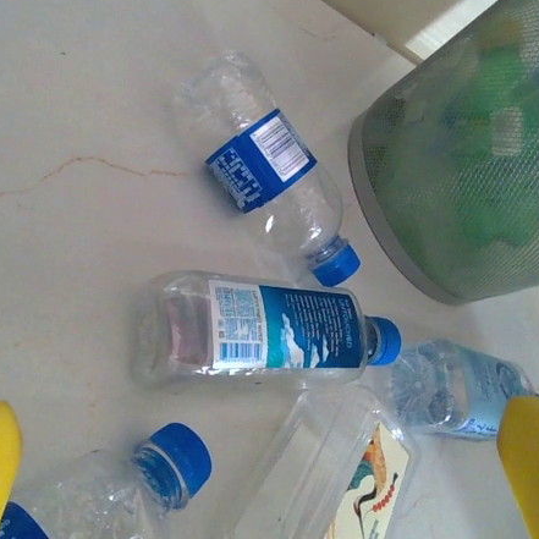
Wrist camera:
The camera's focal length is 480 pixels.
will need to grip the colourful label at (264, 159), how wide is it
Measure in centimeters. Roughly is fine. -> 5
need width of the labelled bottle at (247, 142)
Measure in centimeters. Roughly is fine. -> 5
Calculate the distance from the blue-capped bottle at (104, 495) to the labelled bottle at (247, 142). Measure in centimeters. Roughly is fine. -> 19
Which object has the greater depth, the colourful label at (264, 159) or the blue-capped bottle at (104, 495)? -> colourful label
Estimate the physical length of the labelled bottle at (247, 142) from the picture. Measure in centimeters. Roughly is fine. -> 15
